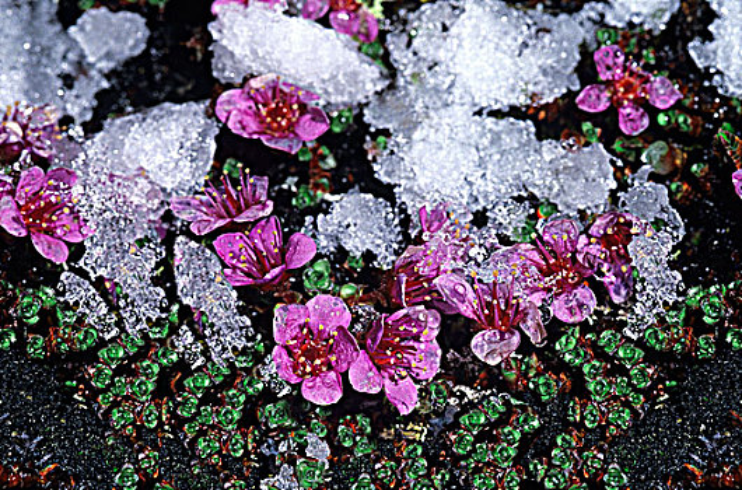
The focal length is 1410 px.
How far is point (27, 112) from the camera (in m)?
0.182
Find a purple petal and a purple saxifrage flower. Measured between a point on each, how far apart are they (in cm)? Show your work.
Purple petal: at (494, 345), depth ≈ 16.6 cm
Purple saxifrage flower: at (273, 114), depth ≈ 17.8 cm
Difference across the image ≈ 3.9 cm
Depth difference = 17.8 - 16.6 = 1.2 cm
Distance = √(difference across the image² + depth difference²) = √(3.9² + 1.2²) = 4.1 cm
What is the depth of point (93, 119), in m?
0.184
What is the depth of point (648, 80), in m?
0.182
